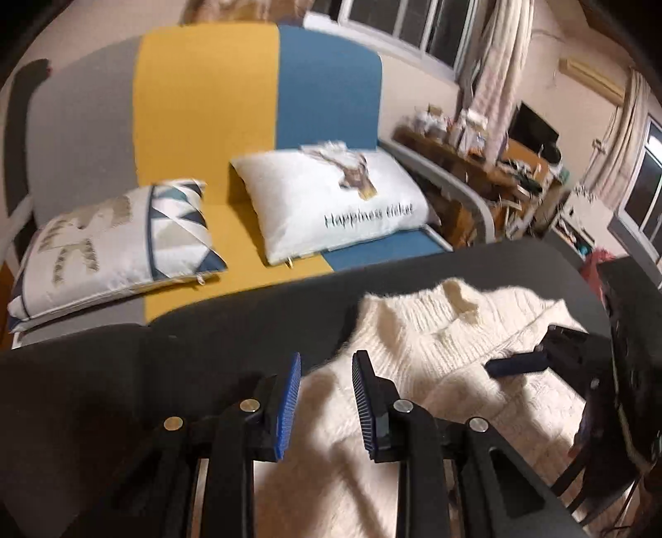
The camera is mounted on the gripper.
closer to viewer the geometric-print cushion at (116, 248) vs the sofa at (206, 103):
the geometric-print cushion
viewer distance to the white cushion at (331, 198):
54 cm
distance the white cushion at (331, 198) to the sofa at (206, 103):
41 cm
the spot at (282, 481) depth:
10 cm
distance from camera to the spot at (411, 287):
24 cm
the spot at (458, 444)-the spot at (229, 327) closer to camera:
the spot at (458, 444)
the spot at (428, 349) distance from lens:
18 cm
